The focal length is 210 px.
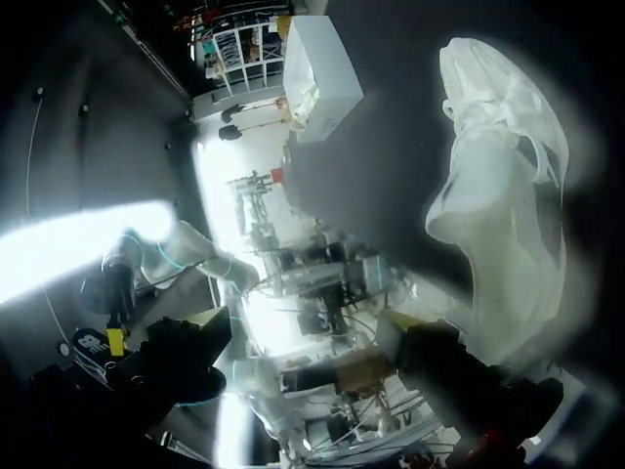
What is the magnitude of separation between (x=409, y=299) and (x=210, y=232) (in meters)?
4.59

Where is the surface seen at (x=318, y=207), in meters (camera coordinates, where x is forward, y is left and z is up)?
(1.163, -0.076, 0.166)

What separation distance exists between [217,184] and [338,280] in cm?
386.5

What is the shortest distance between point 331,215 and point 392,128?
0.64m

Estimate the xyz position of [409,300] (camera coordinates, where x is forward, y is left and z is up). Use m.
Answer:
(1.737, -1.003, -0.612)

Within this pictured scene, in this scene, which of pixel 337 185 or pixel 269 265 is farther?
pixel 269 265

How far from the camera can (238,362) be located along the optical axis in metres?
0.50

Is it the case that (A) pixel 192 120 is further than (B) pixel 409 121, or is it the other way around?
(A) pixel 192 120

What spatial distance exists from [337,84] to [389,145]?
16.8 centimetres

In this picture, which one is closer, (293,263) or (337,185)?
(337,185)

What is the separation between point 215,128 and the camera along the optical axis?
4.33m

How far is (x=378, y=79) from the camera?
0.28 metres

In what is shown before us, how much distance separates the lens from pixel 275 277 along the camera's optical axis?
1.99m

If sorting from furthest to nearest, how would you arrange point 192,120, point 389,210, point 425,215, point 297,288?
point 192,120, point 297,288, point 389,210, point 425,215

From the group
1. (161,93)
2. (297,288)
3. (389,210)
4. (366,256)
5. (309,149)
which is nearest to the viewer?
(389,210)

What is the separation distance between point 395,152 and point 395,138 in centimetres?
2.8

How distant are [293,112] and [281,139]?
4.40m

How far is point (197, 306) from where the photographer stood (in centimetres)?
393.2

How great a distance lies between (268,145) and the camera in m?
4.51

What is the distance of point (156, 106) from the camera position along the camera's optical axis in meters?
2.80

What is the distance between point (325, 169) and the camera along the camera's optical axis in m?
0.83

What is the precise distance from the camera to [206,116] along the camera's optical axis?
4.18m

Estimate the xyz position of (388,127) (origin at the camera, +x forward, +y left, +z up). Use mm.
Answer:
(321, -153, 202)
